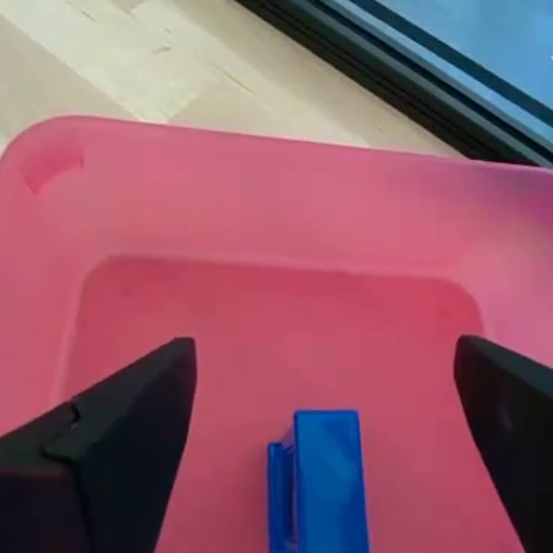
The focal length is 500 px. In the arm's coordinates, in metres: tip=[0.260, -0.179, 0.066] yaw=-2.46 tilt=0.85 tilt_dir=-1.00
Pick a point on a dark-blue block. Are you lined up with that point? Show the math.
Dark-blue block: pixel (320, 476)
Going straight down, the gripper lands at: (283, 428)
Gap right in the image: about 0.000 m
Gap up in the image: about -0.023 m
Image right, in the arm's axes = (cos(yaw), sin(yaw)) = (cos(-2.46), sin(-2.46)) = (-0.777, -0.630)
Image up, in the arm's axes = (-sin(yaw), cos(yaw)) = (0.630, -0.777)
Move = gap right * image right + gap up * image up = 0.000 * (-0.777, -0.630) + (-0.023) * (0.630, -0.777) = (-0.014, 0.018) m
Goal = tip + move = (0.260, -0.179) + (-0.014, 0.018) = (0.246, -0.161) m
Length of the move = sqrt((-0.014)^2 + 0.018^2) = 0.023 m
Lined up (within 0.02 m)? 0.023 >= 0.02, so no
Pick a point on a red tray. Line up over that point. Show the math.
Red tray: pixel (303, 200)
Going straight down, the gripper lands at: (283, 428)
Gap right in the image: about 0.001 m
Gap up in the image: about 0.069 m
Image right, in the arm's axes = (cos(yaw), sin(yaw)) = (cos(-2.46), sin(-2.46)) = (-0.777, -0.630)
Image up, in the arm's axes = (-sin(yaw), cos(yaw)) = (0.630, -0.777)
Move = gap right * image right + gap up * image up = 0.001 * (-0.777, -0.630) + 0.069 * (0.630, -0.777) = (0.043, -0.054) m
Goal = tip + move = (0.260, -0.179) + (0.043, -0.054) = (0.303, -0.233) m
Length of the move = sqrt(0.043^2 + (-0.054)^2) = 0.069 m
Lined up already (within 0.02 m)? 0.069 >= 0.02, so no
